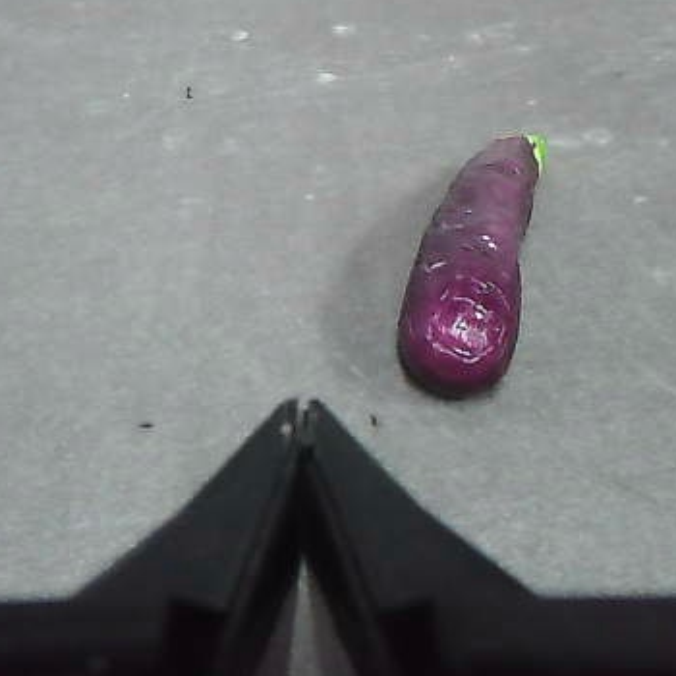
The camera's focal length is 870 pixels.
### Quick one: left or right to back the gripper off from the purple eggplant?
Left.

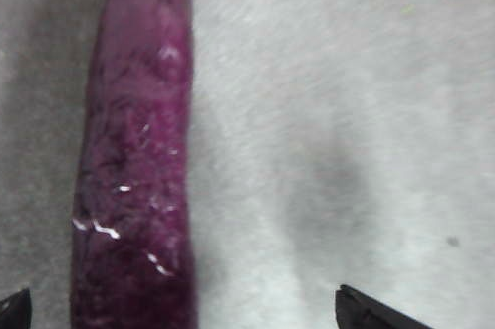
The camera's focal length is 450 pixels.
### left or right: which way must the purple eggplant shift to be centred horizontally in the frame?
Right.

